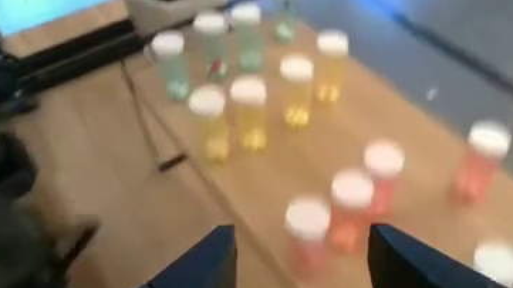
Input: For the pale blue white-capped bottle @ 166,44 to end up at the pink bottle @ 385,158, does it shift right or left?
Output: Right
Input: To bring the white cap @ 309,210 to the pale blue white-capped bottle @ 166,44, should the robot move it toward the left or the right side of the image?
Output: Left
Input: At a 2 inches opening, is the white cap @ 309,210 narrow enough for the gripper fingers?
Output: Yes
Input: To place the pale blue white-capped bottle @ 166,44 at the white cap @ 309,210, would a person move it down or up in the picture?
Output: Down
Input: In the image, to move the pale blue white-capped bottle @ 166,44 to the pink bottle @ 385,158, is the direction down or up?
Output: Down
